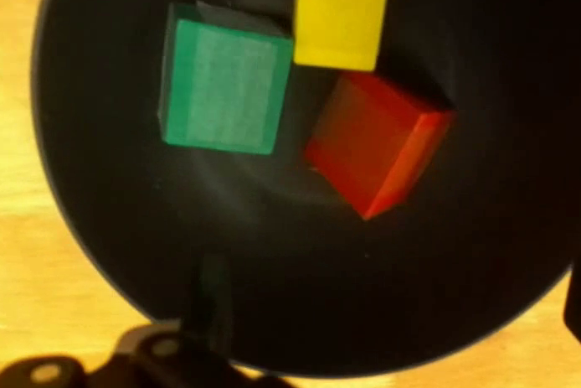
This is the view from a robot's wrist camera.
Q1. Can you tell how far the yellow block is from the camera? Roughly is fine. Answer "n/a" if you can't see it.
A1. 19 centimeters.

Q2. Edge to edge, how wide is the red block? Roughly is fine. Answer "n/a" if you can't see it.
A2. 4 centimeters.

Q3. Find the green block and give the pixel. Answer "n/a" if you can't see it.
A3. (x=228, y=84)

